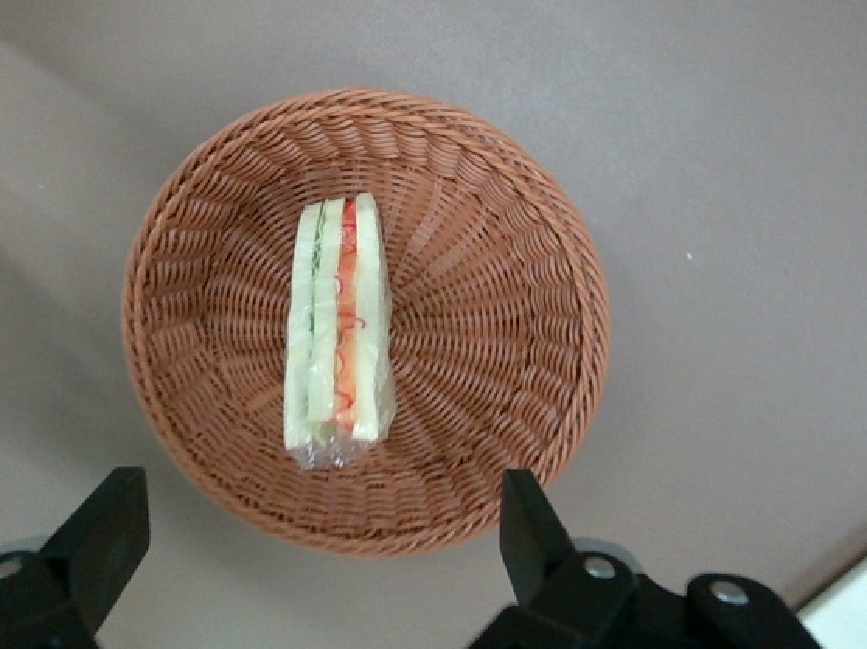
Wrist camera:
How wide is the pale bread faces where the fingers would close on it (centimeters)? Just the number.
5.4
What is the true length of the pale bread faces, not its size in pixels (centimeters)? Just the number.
15.5
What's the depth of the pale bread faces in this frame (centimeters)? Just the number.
31.6
